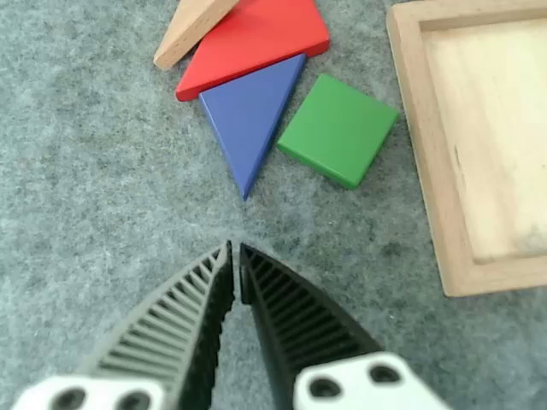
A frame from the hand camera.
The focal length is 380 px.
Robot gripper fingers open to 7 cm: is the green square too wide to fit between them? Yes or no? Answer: No
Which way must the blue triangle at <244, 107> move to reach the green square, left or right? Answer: Right
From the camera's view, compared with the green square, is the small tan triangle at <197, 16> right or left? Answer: Left
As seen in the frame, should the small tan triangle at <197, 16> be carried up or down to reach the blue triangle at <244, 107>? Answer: Down
